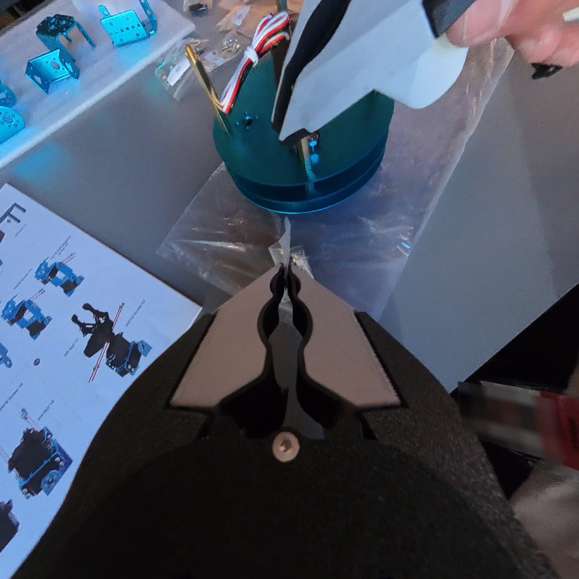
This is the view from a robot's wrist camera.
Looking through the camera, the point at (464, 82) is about 19.4 centimetres away.
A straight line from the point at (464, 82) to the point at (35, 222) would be 39.8 centimetres long.
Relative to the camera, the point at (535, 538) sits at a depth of 16.3 centimetres.
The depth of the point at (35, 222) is 23.4 centimetres.
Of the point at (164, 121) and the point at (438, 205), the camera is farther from the point at (164, 121).
